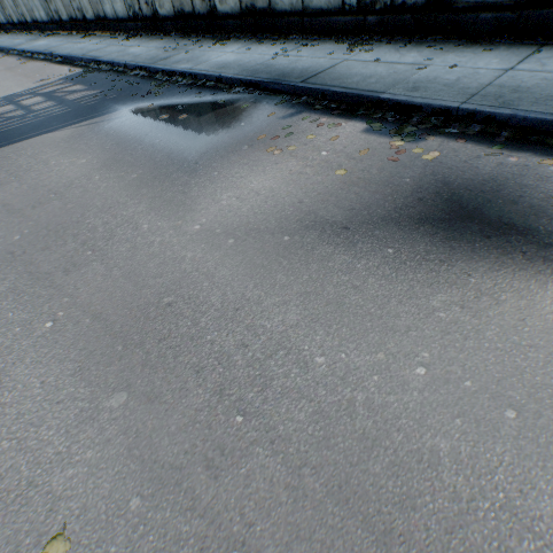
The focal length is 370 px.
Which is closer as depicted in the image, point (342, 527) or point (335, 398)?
point (342, 527)

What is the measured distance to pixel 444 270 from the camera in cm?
303

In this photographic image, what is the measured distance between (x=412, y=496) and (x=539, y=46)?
7.19 metres

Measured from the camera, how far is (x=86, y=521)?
206 centimetres

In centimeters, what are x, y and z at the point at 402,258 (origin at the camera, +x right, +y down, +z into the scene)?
(107, -16, 319)

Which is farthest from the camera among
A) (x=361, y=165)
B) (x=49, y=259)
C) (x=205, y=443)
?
(x=361, y=165)

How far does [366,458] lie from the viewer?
210 cm

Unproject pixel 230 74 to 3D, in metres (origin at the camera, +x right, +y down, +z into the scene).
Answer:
(-1.02, -4.41, 7.76)

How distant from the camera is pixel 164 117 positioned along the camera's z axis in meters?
6.94

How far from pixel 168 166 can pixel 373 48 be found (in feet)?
16.9

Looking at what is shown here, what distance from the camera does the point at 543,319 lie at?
2.58 meters

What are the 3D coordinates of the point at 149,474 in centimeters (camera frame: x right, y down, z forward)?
(-76, 117, 219)

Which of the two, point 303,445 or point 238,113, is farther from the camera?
point 238,113

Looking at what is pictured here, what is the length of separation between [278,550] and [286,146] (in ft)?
15.1

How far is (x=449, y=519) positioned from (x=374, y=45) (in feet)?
27.5

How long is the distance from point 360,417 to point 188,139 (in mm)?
5187

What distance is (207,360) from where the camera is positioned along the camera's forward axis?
8.92 ft

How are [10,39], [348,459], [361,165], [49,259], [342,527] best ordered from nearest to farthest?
[342,527], [348,459], [49,259], [361,165], [10,39]

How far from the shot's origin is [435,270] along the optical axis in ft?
9.99

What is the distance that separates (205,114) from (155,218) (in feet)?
11.1

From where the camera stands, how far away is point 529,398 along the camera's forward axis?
222cm

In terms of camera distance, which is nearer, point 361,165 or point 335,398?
point 335,398

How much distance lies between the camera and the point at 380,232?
3.49 m
